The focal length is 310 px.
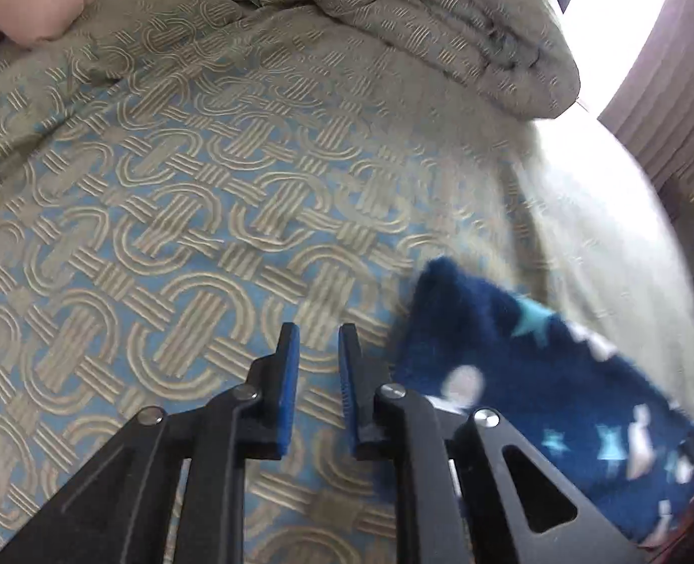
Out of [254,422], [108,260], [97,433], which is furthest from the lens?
[108,260]

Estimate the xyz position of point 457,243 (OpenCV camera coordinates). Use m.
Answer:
(0.095, -0.032, 0.251)

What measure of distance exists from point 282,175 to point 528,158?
1.226 feet

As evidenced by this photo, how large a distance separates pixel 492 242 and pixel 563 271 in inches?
4.18

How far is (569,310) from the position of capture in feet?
0.835

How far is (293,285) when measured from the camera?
0.637ft

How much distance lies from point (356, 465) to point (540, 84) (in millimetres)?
642

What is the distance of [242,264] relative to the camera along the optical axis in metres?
0.192

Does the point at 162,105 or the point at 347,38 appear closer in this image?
the point at 162,105

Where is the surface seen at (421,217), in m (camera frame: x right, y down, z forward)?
(0.064, -0.054, 0.254)

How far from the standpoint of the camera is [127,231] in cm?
17.6

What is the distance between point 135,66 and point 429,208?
40.9cm

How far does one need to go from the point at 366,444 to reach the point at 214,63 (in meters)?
0.428

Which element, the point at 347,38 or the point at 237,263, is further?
the point at 347,38

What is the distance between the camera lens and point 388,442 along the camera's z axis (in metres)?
0.071

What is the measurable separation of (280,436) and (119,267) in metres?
0.170

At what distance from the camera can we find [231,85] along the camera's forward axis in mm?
282

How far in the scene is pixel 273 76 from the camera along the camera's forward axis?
31.0 cm

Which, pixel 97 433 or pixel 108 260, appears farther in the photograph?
pixel 108 260

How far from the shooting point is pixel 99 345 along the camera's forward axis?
138 mm

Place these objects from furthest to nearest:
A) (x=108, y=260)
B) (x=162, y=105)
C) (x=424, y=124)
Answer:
(x=424, y=124), (x=162, y=105), (x=108, y=260)

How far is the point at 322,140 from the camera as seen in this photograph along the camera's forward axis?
26.9 cm

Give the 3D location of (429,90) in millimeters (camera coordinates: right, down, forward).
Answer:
(133, -288, 392)
